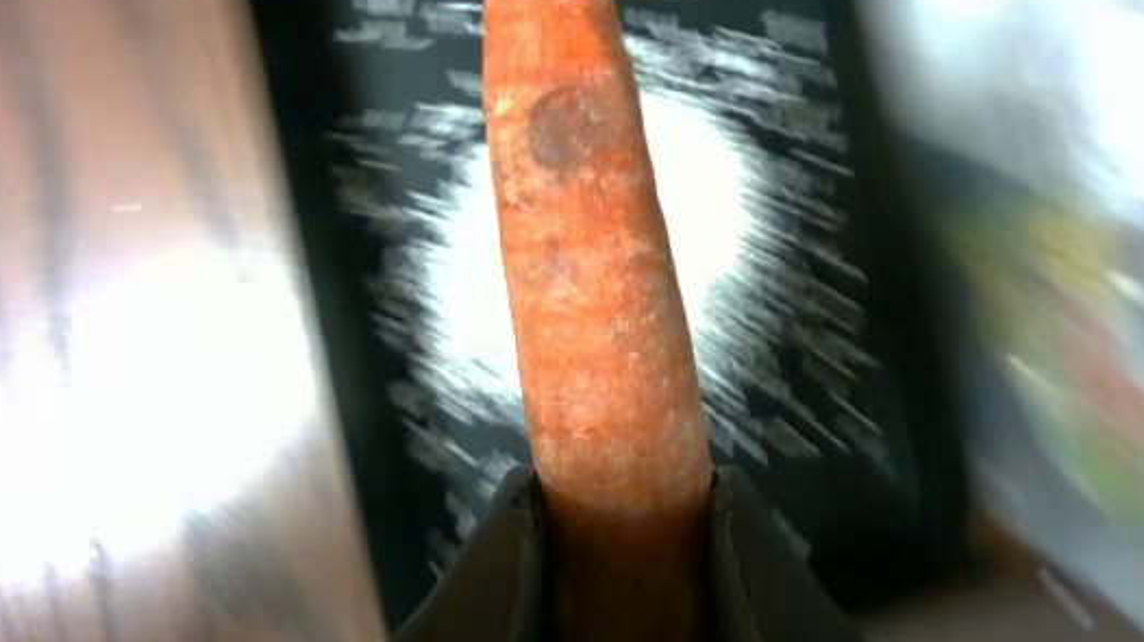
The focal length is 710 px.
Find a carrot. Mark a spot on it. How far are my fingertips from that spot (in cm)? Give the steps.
Where the fingertips would meet: at (609, 508), depth ≈ 9.5 cm
Carrot: at (607, 377), depth ≈ 8.6 cm
Ahead = object depth − fingertip depth = 8.6 − 9.5 = -0.9 cm
Right of the fingertips ≈ 0.0 cm
Down from the fingertips ≈ -1.9 cm
Distance = √(ahead² + right² + down²) = √((-0.9)² + 0.0² + (-1.9)²) = 2.1 cm
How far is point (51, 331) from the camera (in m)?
0.232
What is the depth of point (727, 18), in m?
0.252
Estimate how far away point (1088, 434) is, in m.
0.255
